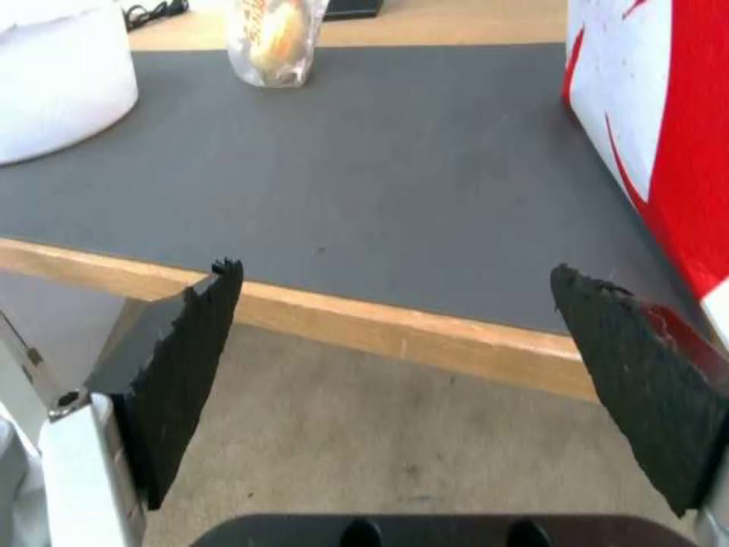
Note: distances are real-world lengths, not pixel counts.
The distance from point (529, 110) to point (347, 131) is nineteen centimetres.
By my estimate, point (301, 84) is forty-five centimetres from the camera.
As the crow flies, point (301, 84) to point (683, 444) is forty-five centimetres.
